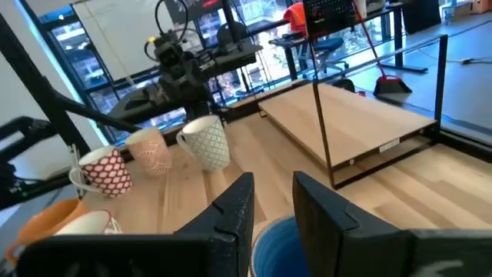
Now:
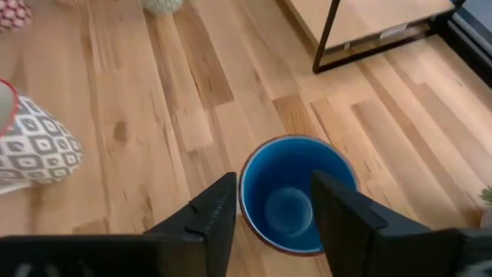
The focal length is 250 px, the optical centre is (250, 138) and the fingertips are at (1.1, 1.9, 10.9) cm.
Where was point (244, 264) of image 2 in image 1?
out of view
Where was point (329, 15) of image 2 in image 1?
[322, 137]
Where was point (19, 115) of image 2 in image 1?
[108, 229]
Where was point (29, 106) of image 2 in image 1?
[115, 226]
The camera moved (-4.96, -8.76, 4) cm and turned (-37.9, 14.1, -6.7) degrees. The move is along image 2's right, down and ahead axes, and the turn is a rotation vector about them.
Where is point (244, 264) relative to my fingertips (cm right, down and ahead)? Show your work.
Same point in image 1: out of view, so can't triangulate
Estimated depth: about 25.0 cm
Right of the camera = (x - centre x) * depth / focal length = (244 - 250) * 25.0 / 250 = -0.6 cm
Down from the camera = (y - centre y) * depth / focal length = (264 - 138) * 25.0 / 250 = 12.6 cm
From the fingertips = (right, down, depth) - fingertips = (-0.6, 12.6, 25.0) - (1.1, 1.9, 10.9) = (-1.7, 10.7, 14.1) cm
Would closing now pinch that exact spot? no
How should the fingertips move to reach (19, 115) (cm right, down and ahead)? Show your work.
Same point in image 1: (108, 229)
Lens distortion: small
Corrected for the turn = (108, 229) rotated by (37.9, -14.1, 6.7) degrees = (7, 32)
Parallax in y = 32 - 115 = -83 px
Pixels from centre = 32 - 138 = -106 px
Depth = (focal length * move down - pixels from centre * move ahead) / parallax = (250 * (-8.76) - (-106) * 4) / (-83) = (-2190 - (-424)) / (-83) = -1766 / (-83) = 21.3 cm
Right of the camera: about -20.0 cm
Down from the camera: about -2.1 cm
From the fingertips = (right, down, depth) - fingertips = (-20.0, -2.1, 21.3) - (1.1, 1.9, 10.9) = (-21.1, -4.0, 10.4) cm
Would closing now pinch that exact spot? no
